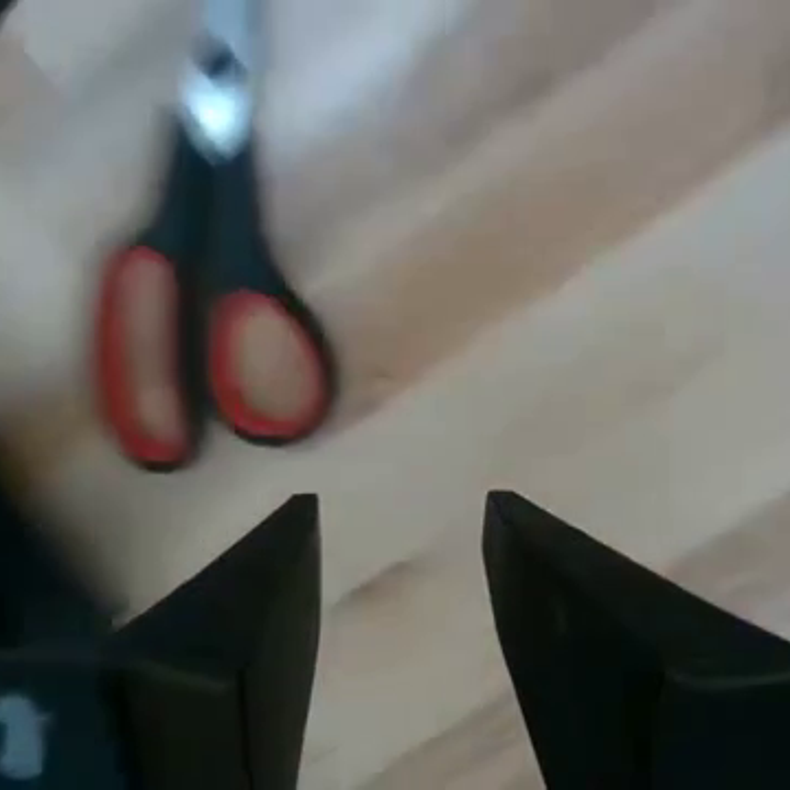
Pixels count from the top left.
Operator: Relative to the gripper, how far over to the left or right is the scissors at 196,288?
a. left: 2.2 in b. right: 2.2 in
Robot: a
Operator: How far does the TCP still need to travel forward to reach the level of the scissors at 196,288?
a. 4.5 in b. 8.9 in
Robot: a
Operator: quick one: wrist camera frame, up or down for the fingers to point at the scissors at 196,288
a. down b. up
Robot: b
